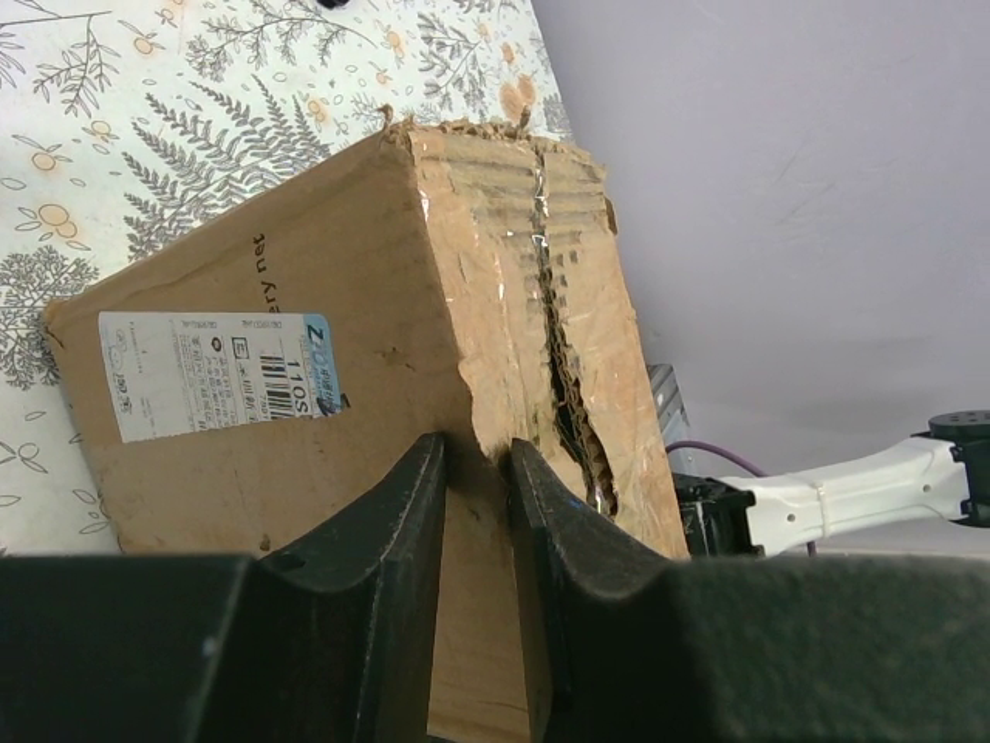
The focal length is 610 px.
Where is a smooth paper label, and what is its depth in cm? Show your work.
Position in the image: (187, 372)
Edges: (213, 314), (228, 426)
Apparent size = sqrt((228 - 213)^2 + (426 - 314)^2) = 113 px
True size: about 3.6 cm
Distance = focal length * true size / apparent size = 610 * 3.6 / 113 = 19.4 cm
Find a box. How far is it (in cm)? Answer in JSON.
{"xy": [452, 246], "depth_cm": 13.8}
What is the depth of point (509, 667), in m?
0.15
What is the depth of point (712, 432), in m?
0.80
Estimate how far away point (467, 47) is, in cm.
54.2
